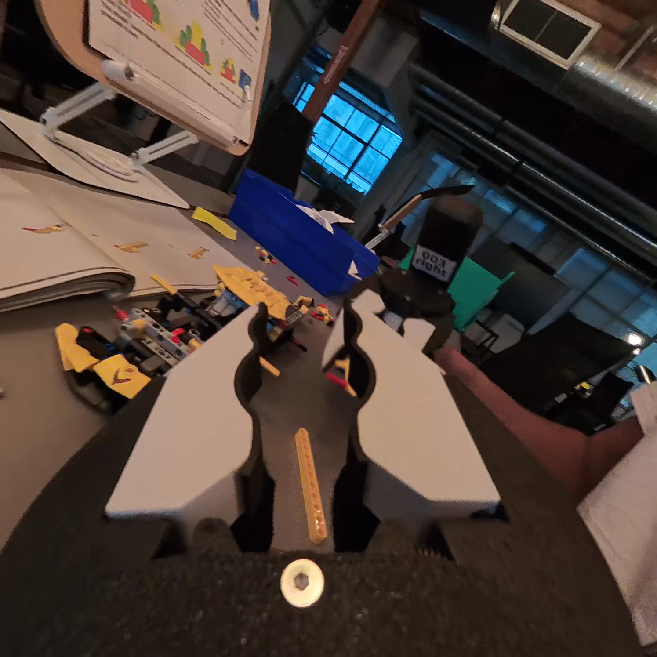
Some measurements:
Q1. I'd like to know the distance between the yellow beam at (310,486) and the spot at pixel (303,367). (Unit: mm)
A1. 162mm or so.

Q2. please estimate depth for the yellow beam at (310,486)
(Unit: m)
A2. Depth: 0.231m.

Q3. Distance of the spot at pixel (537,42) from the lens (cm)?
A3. Close to 298.0cm.

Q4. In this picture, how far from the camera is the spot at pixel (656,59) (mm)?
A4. The spot at pixel (656,59) sits about 3300mm away.

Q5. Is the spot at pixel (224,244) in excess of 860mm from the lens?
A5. No

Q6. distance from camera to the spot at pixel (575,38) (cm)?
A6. About 288.8cm from the camera.

